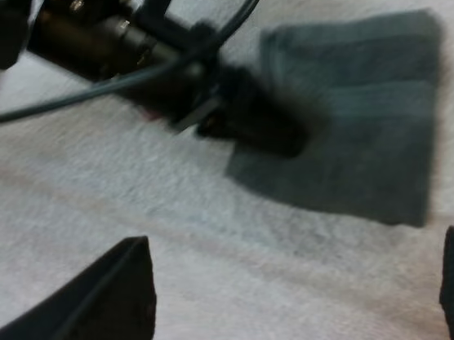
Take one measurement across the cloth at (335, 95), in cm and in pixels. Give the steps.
Real size ~ 15.2 cm
Edges: (326, 211), (342, 24)
Size in pixels = sqrt((342 - 326)**2 + (211 - 24)**2) = 188 px
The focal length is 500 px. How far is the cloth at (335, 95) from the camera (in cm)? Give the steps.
Distance = focal length * real size / size in pixels = 500 * 15.2 / 188 = 40.4 cm
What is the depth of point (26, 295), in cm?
42.5
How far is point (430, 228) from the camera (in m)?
0.34
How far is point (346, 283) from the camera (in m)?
0.35
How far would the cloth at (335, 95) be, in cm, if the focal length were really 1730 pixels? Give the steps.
Distance = focal length * real size / size in pixels = 1730 * 15.2 / 188 = 139.9 cm
